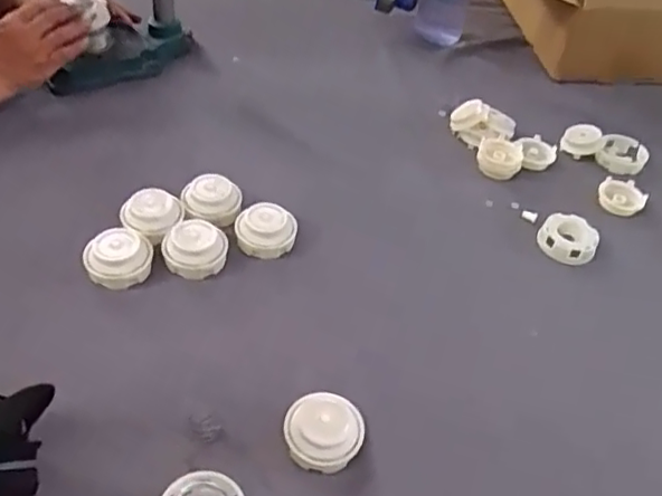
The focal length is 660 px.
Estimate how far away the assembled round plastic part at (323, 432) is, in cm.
51.9
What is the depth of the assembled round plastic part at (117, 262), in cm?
63.4
